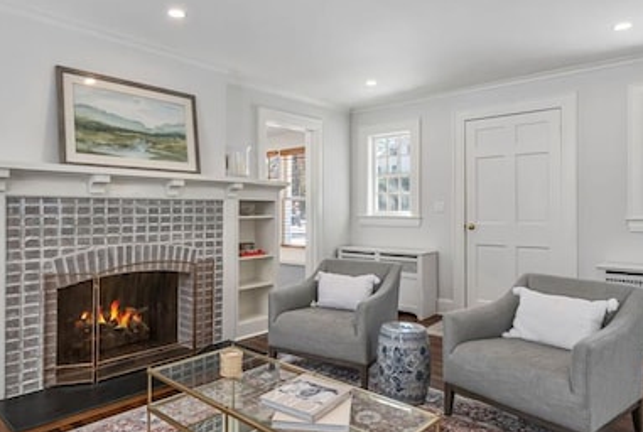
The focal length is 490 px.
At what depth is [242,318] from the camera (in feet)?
15.0

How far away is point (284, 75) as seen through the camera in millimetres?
4407

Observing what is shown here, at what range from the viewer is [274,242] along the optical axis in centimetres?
464

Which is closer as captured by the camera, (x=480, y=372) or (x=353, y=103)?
(x=480, y=372)

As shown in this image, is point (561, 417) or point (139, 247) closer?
point (561, 417)

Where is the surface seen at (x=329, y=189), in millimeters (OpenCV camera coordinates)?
(83, -317, 5608)

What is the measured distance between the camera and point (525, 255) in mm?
4684

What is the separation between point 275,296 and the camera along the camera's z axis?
353cm

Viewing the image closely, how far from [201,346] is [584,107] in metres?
3.83

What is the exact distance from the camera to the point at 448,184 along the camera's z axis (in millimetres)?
5137

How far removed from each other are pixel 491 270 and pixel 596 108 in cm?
174

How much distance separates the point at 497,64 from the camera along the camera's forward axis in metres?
4.21

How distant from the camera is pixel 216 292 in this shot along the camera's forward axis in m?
4.06

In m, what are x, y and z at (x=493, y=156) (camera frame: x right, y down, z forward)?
(1.67, -0.60, 4.82)

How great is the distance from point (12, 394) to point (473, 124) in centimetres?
443

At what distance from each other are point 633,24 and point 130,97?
355 centimetres

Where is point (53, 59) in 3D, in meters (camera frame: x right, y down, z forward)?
(-1.78, -1.03, 3.04)

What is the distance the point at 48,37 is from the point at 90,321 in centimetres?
195

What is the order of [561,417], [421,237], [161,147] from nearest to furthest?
[561,417] → [161,147] → [421,237]

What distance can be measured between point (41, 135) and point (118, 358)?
1667mm

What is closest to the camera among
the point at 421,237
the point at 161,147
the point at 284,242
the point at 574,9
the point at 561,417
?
the point at 561,417

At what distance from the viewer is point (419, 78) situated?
460cm

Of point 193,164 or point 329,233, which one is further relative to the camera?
point 329,233
